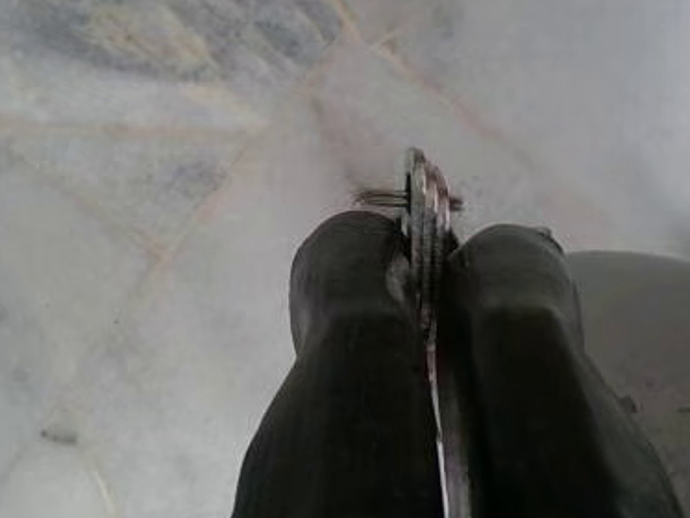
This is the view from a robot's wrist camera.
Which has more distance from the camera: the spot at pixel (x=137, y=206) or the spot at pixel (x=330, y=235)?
The spot at pixel (x=137, y=206), by depth.
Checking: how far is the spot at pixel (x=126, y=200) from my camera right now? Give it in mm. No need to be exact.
Somewhere near 652 mm.
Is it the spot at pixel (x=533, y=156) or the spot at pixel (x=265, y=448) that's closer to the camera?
The spot at pixel (x=265, y=448), it seems.
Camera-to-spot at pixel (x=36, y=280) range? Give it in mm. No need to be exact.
Around 671 mm.
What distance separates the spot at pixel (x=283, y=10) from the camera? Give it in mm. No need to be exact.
Estimated at 617 mm.
